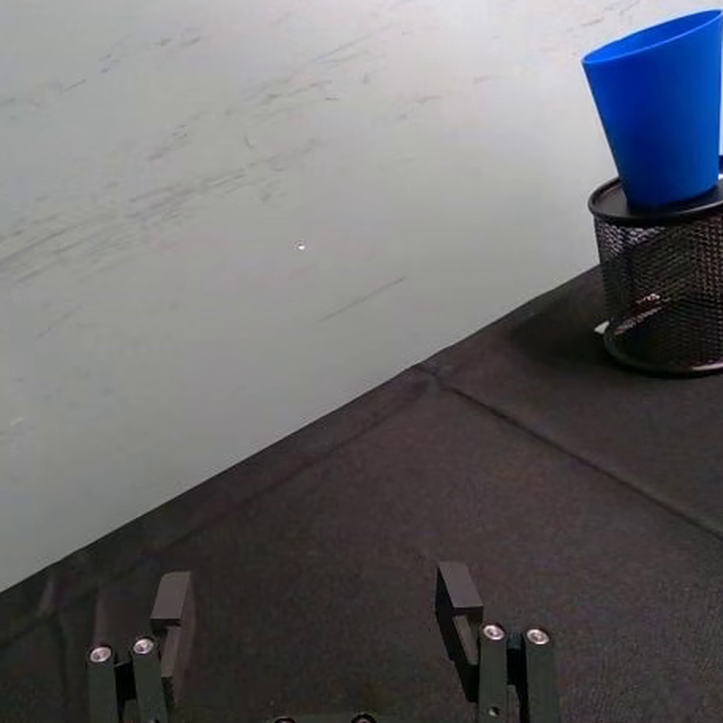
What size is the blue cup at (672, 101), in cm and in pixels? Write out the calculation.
Real size ≈ 9.4 cm
Edge pixels: (648, 27), (703, 194)
Size in pixels = √((703 - 648)² + (194 - 27)²) = 176 px
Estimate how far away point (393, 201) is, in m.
0.714
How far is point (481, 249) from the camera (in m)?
0.770
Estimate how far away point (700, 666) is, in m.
0.213
